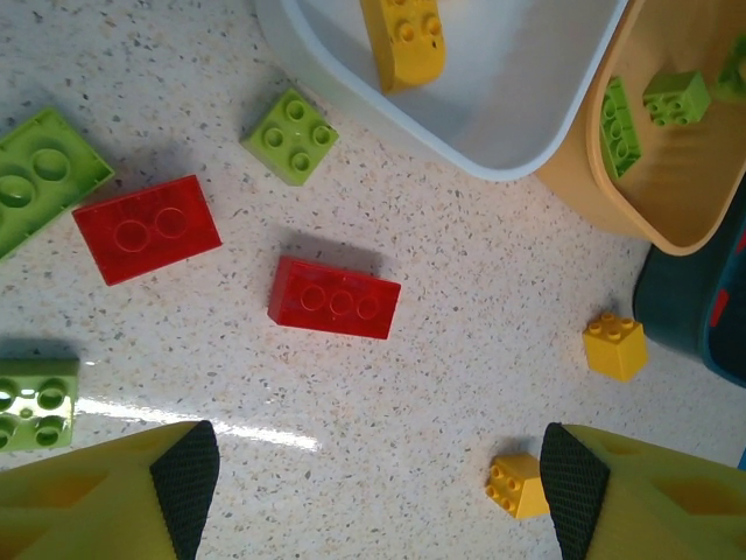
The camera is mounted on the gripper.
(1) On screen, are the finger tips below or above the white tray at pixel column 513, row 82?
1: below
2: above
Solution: 1
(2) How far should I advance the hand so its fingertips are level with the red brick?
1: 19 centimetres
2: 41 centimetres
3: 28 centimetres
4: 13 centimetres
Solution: 4
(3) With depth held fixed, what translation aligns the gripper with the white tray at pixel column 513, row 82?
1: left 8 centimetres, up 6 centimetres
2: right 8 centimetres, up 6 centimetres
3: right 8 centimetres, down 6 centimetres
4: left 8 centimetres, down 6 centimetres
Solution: 2
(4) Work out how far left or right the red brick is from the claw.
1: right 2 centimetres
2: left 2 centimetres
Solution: 2
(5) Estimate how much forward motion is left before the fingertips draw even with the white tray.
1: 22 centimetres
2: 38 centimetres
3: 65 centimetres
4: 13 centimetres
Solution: 1
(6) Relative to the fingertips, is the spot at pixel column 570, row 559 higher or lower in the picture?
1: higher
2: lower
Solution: 2
